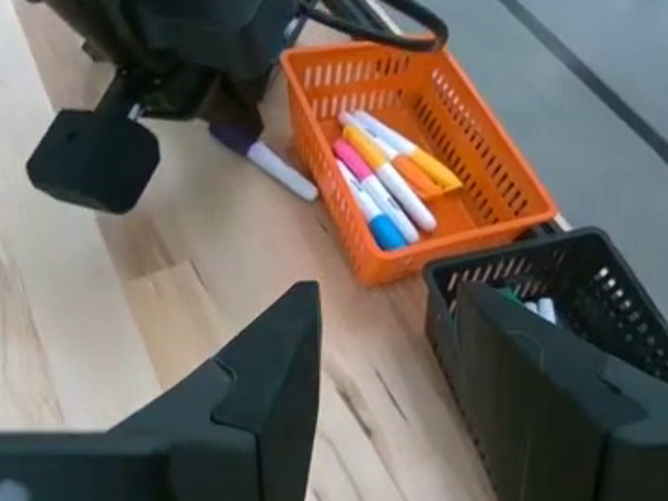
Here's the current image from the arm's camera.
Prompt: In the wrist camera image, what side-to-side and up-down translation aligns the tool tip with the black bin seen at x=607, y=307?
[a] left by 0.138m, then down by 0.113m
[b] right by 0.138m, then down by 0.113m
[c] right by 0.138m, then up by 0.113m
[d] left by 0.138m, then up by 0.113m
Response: b

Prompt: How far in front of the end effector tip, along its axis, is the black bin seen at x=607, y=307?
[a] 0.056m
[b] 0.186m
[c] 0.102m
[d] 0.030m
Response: b

